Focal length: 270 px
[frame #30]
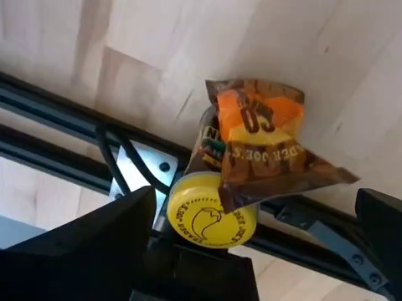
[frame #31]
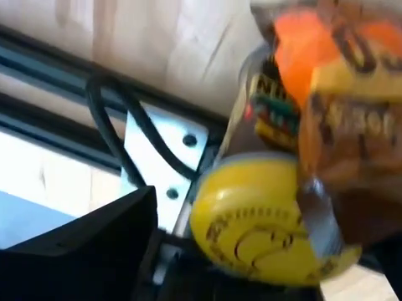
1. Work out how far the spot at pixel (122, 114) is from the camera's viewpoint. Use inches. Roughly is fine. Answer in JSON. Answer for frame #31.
{"answer_in": 7}
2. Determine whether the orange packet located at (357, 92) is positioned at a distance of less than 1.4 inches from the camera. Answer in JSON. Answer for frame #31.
{"answer": false}
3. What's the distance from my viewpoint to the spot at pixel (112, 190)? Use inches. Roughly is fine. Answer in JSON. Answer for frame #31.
{"answer_in": 10}
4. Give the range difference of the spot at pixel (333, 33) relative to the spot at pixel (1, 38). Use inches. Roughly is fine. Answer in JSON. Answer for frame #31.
{"answer_in": -4}
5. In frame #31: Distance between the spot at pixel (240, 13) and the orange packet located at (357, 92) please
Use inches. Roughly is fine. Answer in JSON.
{"answer_in": 4}
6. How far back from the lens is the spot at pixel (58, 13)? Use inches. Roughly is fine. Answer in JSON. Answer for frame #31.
{"answer_in": 7}
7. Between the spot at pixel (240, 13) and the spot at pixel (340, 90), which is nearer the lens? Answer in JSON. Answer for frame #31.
{"answer": "spot at pixel (340, 90)"}
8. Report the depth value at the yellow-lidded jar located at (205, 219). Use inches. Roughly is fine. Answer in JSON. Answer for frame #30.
{"answer_in": 5}
